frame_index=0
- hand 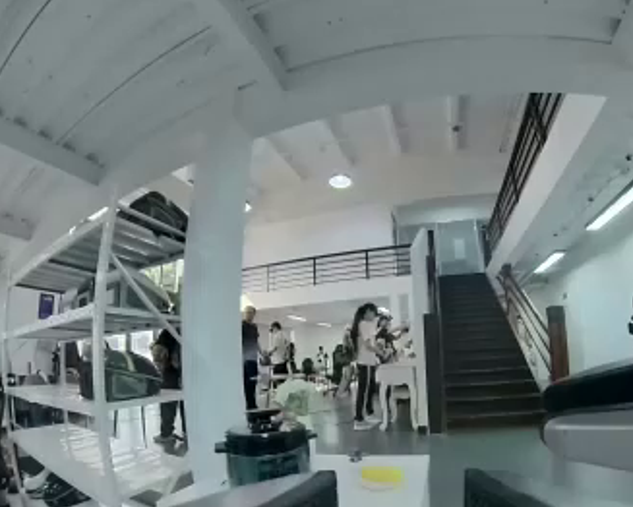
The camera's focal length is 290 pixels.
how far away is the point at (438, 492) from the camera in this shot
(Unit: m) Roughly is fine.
1.4

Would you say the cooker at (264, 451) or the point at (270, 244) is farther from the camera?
point at (270, 244)

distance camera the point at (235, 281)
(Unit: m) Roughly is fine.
1.7

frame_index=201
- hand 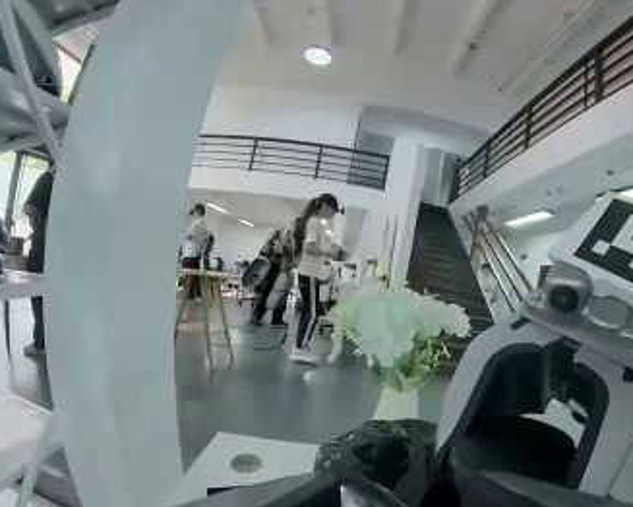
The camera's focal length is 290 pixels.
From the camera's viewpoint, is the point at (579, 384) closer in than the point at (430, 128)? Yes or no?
Yes

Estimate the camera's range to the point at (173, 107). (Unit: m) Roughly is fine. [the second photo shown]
0.7

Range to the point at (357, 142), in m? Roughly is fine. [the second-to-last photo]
7.0

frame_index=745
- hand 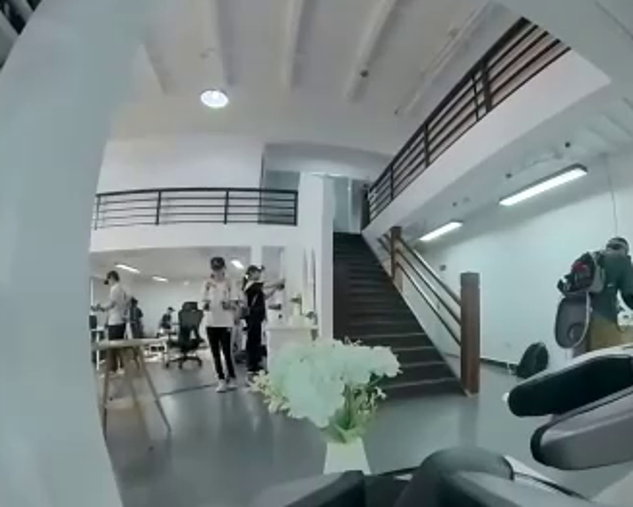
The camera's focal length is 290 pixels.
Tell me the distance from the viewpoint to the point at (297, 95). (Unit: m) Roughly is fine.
6.4

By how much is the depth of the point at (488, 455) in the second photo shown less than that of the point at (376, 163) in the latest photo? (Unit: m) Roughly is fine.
6.6

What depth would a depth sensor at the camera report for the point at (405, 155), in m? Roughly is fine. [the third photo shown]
4.8

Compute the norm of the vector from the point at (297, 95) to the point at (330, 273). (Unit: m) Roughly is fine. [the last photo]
5.4

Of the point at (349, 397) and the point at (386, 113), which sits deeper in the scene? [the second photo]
point at (386, 113)

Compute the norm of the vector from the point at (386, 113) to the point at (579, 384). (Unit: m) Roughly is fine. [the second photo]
6.9

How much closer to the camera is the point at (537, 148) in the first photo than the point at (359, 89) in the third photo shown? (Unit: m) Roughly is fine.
3.5

